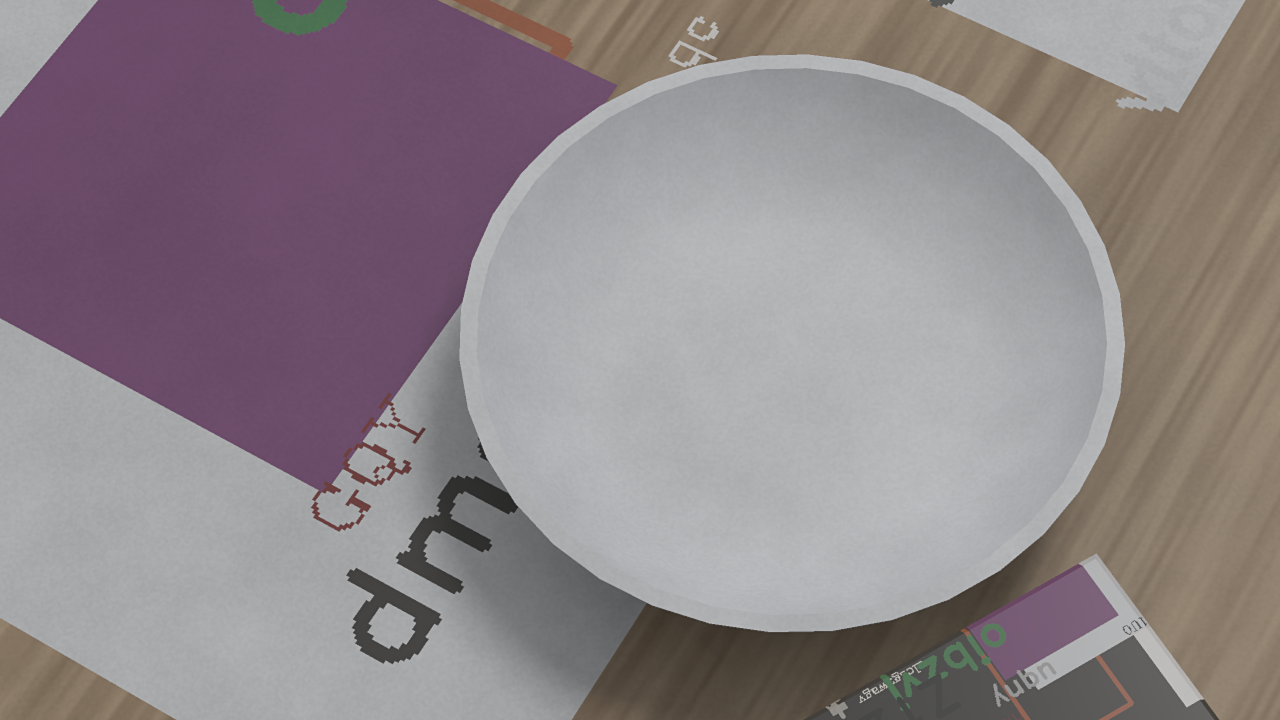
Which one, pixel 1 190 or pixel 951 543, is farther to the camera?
pixel 1 190

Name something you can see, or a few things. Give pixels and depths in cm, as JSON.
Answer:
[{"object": "bowl", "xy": [791, 343], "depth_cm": 48.6}]

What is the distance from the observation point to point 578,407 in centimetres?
47.9

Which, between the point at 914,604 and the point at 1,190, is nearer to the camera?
the point at 914,604

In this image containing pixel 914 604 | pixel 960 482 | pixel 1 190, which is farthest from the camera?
pixel 1 190

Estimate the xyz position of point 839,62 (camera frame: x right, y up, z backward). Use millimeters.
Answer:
(36, 53, -494)

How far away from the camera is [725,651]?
0.463 m

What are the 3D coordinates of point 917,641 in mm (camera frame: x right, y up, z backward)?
(47, -47, -462)

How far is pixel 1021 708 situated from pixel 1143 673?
0.050 feet

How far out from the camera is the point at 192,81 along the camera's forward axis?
52.4 centimetres

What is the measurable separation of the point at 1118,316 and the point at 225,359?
158 mm

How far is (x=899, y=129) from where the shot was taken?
49.4cm

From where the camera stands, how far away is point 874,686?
325mm

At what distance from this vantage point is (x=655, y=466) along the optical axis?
0.476 m

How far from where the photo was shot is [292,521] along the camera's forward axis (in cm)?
47.8

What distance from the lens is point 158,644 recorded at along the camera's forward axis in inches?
18.39

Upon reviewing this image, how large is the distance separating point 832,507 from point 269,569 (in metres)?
0.097

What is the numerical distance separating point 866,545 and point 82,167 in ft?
0.543
